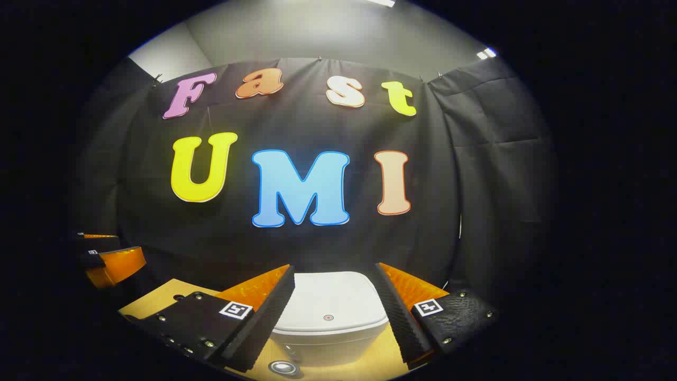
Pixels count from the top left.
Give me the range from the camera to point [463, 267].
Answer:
55.4 cm
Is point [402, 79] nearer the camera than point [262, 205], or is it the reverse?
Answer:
point [262, 205]
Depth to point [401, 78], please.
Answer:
70.8 cm
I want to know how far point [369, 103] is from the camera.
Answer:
66.3 cm
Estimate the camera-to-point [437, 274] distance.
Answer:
64.5 cm
